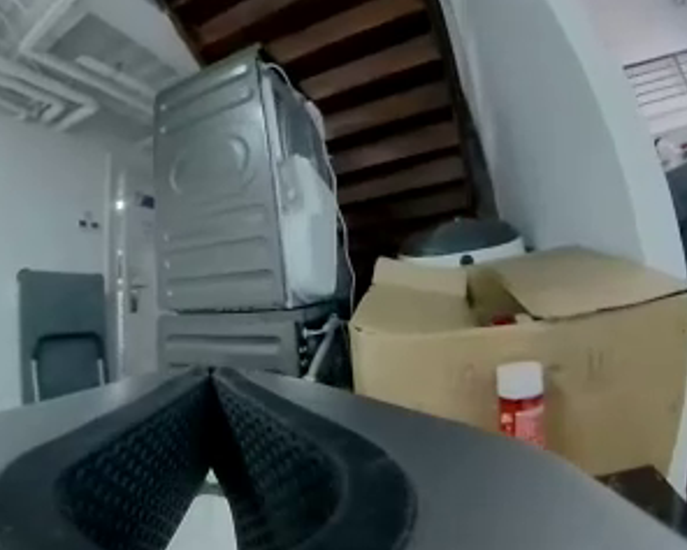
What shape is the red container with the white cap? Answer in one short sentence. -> It is roughly cylindrical.
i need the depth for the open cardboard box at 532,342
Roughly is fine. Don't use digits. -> Fifty-one centimetres.
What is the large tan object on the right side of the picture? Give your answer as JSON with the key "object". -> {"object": "open cardboard box"}
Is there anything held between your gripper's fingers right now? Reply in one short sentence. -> No, there is nothing held between my gripper's fingers.
